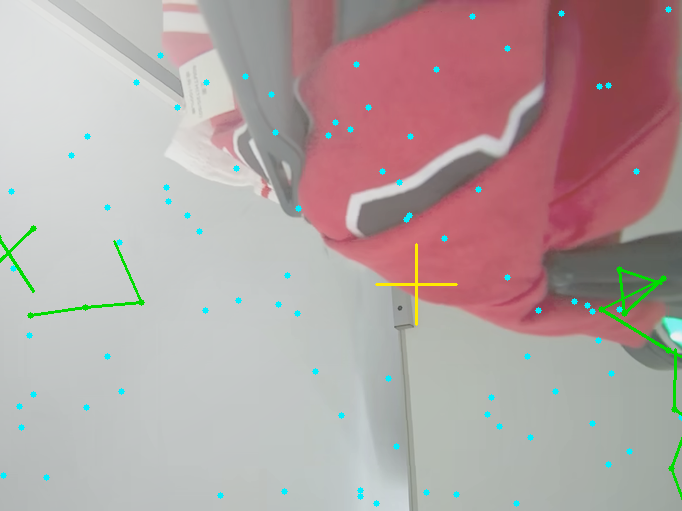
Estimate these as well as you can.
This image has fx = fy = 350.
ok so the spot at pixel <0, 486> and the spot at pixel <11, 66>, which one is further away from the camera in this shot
The spot at pixel <11, 66>

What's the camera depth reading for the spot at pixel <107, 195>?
484mm

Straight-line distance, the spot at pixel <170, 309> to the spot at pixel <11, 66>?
414mm

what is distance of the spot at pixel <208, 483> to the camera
517mm

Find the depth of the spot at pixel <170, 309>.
531mm

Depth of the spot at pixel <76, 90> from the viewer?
476mm

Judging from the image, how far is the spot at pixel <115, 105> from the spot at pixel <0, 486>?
535mm

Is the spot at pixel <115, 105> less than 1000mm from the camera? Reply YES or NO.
YES

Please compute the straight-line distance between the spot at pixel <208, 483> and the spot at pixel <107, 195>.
457mm

